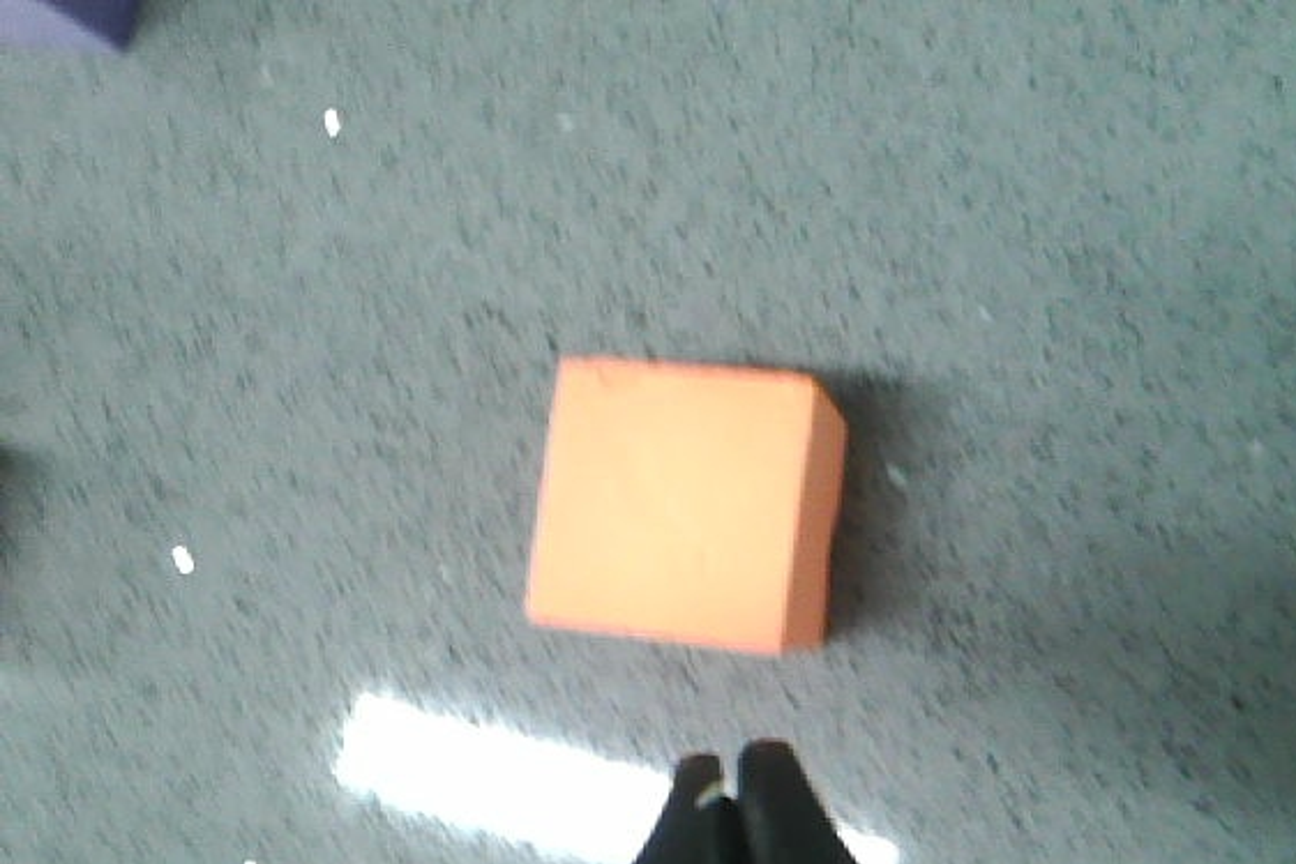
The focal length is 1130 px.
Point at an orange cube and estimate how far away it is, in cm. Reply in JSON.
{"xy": [688, 501], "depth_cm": 24.9}
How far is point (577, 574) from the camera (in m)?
0.253
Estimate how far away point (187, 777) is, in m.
0.334
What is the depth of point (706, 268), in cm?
31.7
